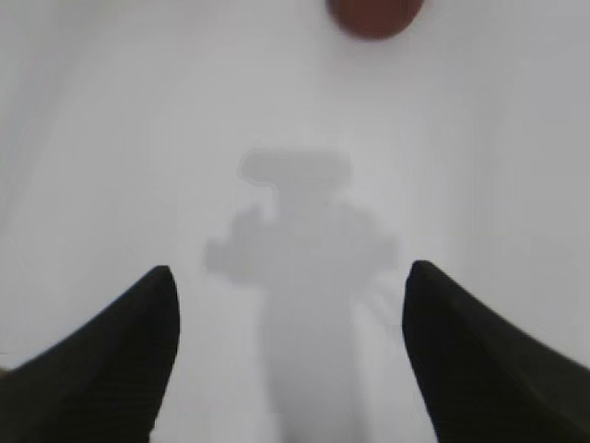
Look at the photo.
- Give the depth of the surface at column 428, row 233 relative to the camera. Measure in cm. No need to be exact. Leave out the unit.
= 34
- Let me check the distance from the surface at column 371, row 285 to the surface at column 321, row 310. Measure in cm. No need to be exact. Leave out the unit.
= 4
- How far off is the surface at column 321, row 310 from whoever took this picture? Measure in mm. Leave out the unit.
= 339
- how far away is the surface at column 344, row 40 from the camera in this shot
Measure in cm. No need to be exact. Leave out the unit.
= 42
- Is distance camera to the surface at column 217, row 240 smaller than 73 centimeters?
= Yes
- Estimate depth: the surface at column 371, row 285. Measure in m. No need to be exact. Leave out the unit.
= 0.34
